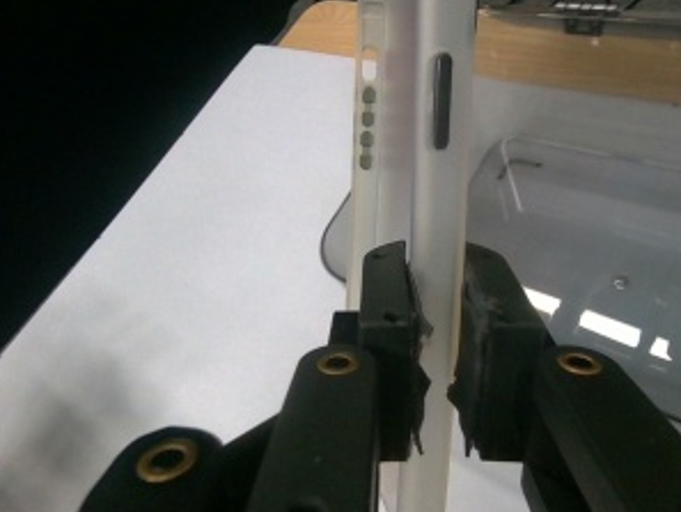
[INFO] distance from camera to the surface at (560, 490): 65 millimeters
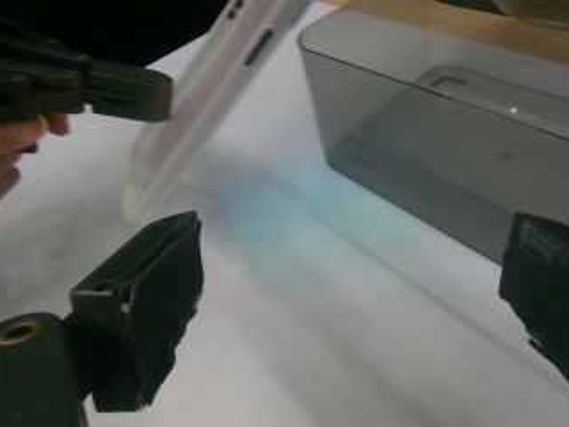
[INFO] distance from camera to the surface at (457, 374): 183 millimeters
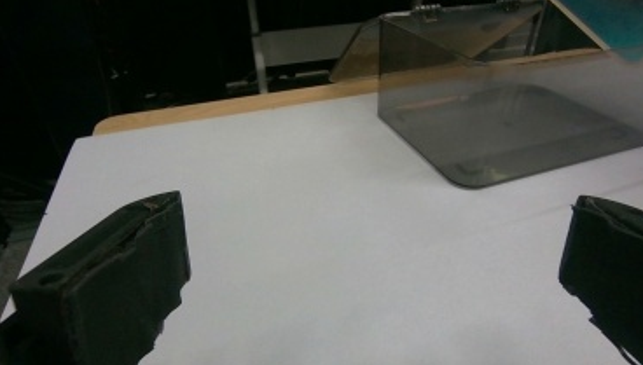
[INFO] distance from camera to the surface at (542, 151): 292 millimeters
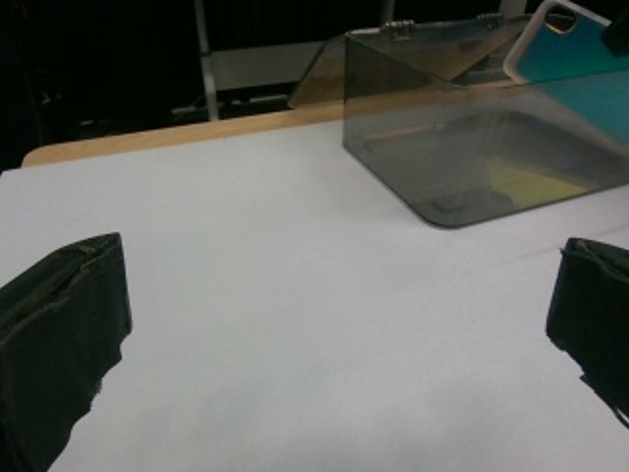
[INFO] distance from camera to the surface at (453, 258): 278 millimeters
